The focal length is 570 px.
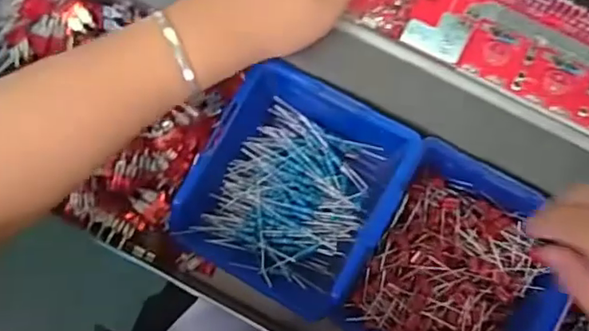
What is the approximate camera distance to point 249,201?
39.1cm

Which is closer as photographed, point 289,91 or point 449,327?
point 449,327

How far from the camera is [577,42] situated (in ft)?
1.263

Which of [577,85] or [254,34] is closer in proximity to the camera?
[254,34]

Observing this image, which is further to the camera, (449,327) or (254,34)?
(449,327)

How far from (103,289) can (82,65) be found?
29.5 centimetres

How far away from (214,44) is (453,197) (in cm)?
18.4

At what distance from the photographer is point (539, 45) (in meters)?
0.385

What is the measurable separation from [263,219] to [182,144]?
0.077 meters

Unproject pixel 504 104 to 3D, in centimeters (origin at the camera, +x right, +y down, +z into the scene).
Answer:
(13.1, -3.8, 35.8)

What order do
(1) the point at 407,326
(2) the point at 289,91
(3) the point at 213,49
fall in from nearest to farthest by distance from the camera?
(3) the point at 213,49 < (1) the point at 407,326 < (2) the point at 289,91

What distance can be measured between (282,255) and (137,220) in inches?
4.07

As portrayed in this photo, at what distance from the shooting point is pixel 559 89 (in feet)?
1.242

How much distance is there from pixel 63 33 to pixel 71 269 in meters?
0.213

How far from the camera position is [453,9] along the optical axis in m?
0.390

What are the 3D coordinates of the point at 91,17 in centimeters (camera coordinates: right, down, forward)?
(-14.8, -10.8, 42.1)

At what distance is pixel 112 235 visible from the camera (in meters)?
0.390

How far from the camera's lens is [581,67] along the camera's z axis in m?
0.382

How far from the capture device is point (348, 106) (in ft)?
1.183

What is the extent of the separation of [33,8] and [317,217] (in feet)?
0.880

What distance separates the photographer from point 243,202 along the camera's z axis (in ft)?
1.286

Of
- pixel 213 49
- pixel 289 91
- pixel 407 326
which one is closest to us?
pixel 213 49

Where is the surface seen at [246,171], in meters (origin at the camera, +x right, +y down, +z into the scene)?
(-0.033, 0.004, 0.394)
